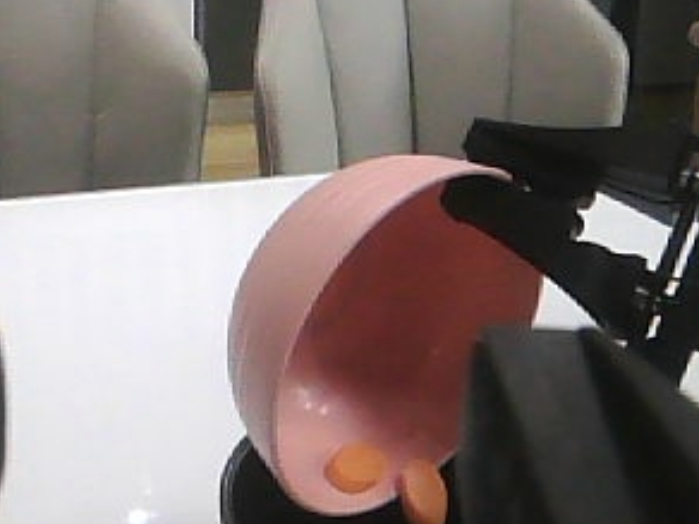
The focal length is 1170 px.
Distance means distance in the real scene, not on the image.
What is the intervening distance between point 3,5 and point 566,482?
135.8 centimetres

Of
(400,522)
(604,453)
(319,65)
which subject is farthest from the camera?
(319,65)

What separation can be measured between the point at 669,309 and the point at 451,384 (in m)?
0.117

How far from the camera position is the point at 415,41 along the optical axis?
1.467 metres

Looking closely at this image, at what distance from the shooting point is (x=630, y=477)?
0.307 ft

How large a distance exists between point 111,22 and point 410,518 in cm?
99.8

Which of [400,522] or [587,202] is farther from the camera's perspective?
[400,522]

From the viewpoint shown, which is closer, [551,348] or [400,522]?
[551,348]

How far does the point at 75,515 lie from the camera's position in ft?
1.879

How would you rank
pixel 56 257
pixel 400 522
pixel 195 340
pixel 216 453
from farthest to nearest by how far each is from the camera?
pixel 56 257
pixel 195 340
pixel 216 453
pixel 400 522

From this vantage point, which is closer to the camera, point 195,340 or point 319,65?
point 195,340

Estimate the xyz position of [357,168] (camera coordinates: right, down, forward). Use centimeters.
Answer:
(0.3, -3.3, 41.4)

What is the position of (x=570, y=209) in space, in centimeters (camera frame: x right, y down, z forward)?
(7.4, -1.8, 40.4)

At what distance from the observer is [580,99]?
143.3 centimetres

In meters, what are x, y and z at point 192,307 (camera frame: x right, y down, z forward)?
(-0.104, 0.031, 0.785)

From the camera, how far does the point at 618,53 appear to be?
1.408 m

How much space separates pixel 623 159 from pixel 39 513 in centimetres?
33.6

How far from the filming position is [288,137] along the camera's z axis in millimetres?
1343

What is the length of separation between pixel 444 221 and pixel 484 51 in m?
1.043

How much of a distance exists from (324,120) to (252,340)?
1024mm

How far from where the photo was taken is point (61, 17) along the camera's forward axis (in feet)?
4.394

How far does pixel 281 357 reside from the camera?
0.377m

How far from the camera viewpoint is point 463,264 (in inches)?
18.48
